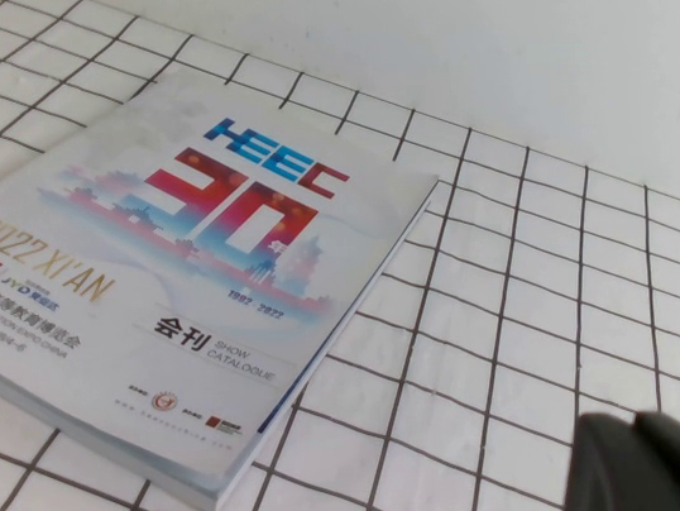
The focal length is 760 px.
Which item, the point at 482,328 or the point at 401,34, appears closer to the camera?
the point at 482,328

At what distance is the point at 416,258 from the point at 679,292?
194mm

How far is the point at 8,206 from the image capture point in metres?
0.436

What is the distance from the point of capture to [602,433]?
107 mm

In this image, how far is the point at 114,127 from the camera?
51.9 centimetres

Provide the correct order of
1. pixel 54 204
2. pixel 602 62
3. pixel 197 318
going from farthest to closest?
pixel 602 62
pixel 54 204
pixel 197 318

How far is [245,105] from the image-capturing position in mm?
574

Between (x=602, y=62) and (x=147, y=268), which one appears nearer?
(x=147, y=268)

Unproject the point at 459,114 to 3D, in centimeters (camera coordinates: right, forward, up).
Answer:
(10.0, 64.4, 11.8)

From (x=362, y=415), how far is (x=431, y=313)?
0.317 ft

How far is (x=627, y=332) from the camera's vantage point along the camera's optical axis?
1.663 ft

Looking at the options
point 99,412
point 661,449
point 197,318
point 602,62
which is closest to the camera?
point 661,449

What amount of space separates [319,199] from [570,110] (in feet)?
0.777

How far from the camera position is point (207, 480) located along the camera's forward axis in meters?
0.337

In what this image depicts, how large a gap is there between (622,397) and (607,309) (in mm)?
75

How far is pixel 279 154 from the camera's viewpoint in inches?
21.14

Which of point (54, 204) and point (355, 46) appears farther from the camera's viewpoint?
point (355, 46)

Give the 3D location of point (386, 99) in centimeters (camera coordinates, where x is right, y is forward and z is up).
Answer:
(3.9, 65.2, 13.2)

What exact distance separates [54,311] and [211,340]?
80 millimetres

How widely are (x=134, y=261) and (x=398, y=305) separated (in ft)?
0.526

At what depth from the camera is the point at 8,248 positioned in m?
0.412

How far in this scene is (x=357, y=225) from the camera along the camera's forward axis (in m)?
0.499

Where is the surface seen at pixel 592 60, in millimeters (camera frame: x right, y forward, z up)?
(189, 585, 146)
